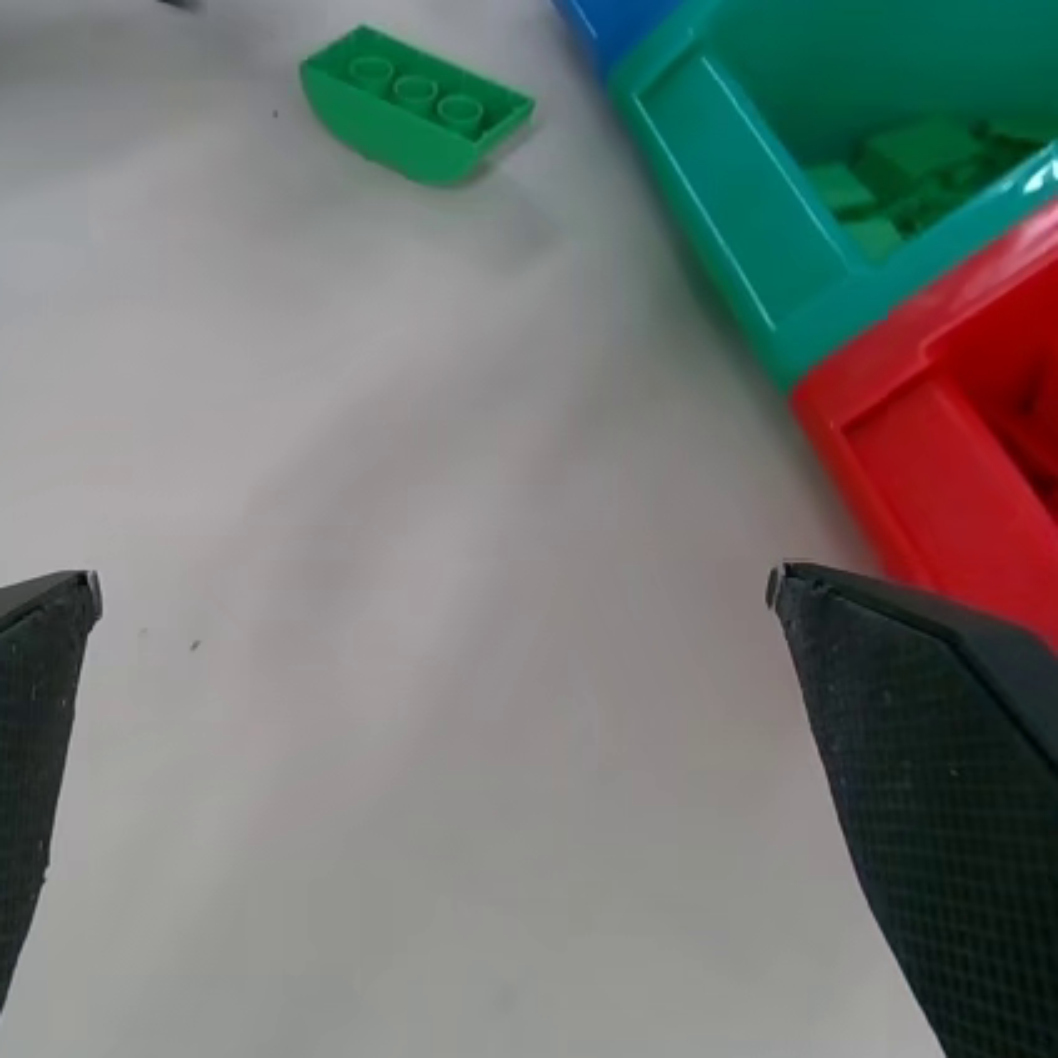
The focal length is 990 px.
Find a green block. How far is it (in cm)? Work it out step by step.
Location: (411, 108)
Endpoints: (304, 65), (497, 149)
Size in pixels = sqrt((497 - 304)^2 + (149 - 65)^2) = 210 px
Actual size ≈ 6.1 cm
Distance = focal length * actual size / size in pixels = 990 * 6.1 / 210 = 28.8 cm
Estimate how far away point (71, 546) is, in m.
0.22
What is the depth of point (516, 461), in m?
0.24
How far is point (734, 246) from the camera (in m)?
0.23
